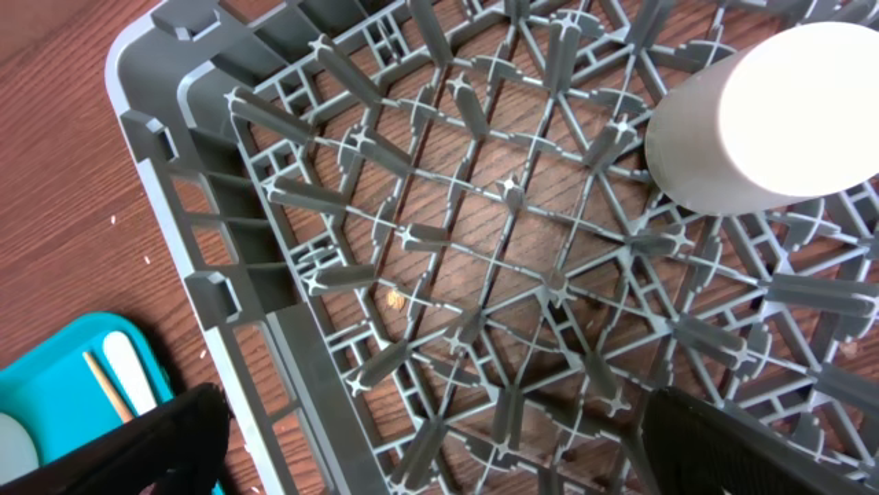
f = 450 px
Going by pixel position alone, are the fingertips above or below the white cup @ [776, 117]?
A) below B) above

A)

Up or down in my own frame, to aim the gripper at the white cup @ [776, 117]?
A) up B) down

A)

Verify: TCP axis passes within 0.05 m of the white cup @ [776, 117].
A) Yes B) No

B)

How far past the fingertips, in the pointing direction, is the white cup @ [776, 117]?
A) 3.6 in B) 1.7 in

A)

